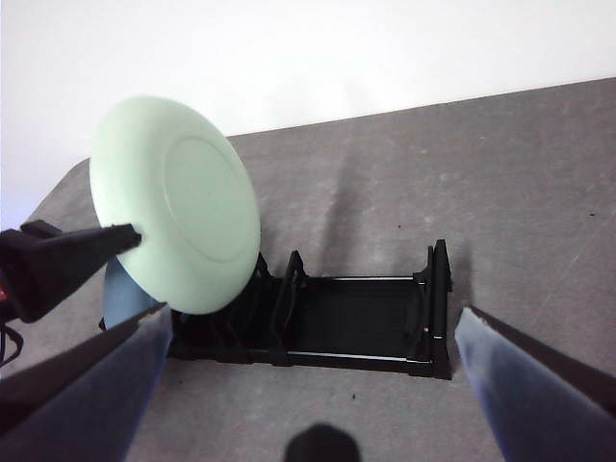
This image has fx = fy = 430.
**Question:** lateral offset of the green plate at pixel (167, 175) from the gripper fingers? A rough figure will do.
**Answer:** About 12 centimetres left.

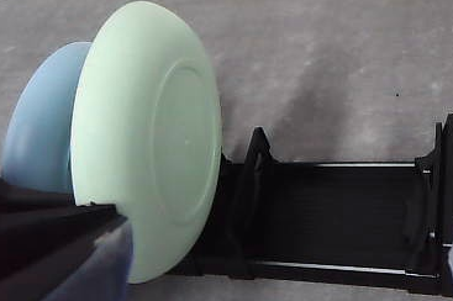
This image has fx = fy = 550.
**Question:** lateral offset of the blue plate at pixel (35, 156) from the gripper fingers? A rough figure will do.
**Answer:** About 19 centimetres left.

